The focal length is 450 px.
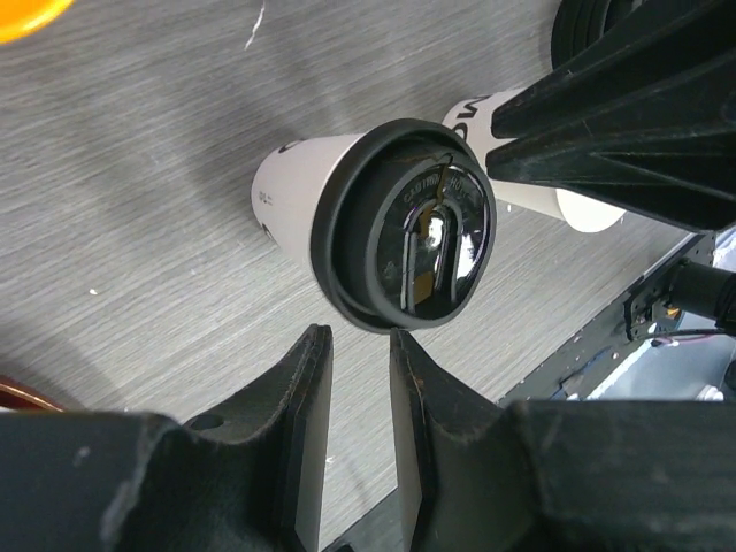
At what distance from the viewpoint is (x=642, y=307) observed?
21.74 inches

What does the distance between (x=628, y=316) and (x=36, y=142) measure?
1.929 ft

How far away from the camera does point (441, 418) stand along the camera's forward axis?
74mm

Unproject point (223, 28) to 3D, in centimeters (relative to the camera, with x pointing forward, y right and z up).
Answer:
(22.4, -7.3, 12.5)

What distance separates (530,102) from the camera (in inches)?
5.93

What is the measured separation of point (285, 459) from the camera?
6.4cm

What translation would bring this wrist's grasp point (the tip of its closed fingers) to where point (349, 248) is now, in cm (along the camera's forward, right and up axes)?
(0.9, -0.4, 2.9)

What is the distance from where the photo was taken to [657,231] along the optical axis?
21.11 inches

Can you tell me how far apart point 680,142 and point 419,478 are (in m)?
0.119

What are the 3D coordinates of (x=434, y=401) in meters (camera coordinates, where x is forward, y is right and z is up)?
(0.084, 0.012, -0.023)

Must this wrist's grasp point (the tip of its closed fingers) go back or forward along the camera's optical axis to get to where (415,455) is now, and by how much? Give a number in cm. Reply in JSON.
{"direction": "back", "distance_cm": 7.5}

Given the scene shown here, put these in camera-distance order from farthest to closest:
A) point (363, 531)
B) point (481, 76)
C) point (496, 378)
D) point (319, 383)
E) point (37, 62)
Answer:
point (496, 378)
point (363, 531)
point (481, 76)
point (37, 62)
point (319, 383)

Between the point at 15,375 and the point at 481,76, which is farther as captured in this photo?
the point at 481,76

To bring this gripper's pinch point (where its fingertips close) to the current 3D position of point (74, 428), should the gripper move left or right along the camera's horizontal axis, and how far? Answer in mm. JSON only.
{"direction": "left", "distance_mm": 18}

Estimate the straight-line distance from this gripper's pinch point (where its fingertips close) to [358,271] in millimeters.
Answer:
23

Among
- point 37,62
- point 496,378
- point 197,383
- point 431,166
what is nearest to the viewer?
point 431,166

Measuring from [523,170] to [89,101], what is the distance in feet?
0.630

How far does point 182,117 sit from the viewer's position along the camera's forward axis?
0.741 feet

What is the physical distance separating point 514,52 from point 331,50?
0.154 meters

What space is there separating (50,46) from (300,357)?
7.31 inches

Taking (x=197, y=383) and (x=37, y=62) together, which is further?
(x=197, y=383)

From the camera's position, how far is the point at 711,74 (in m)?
0.107

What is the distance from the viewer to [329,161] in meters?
0.167

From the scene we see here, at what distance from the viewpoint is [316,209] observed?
0.160 meters

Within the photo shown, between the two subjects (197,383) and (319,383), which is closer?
(319,383)

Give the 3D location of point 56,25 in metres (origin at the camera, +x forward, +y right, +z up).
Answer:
(0.190, -0.133, 0.107)

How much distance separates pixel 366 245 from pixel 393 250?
14 mm
